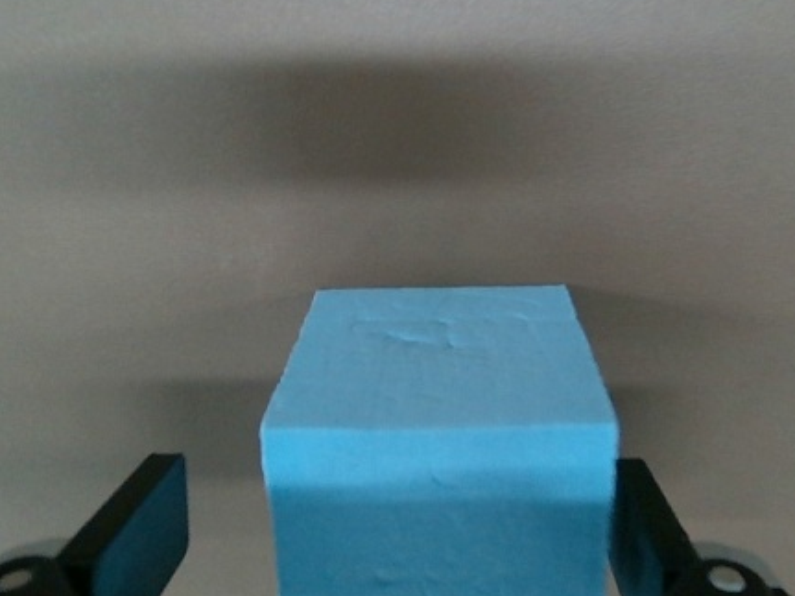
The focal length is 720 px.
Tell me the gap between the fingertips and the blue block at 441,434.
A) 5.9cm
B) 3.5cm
A) 5.9cm
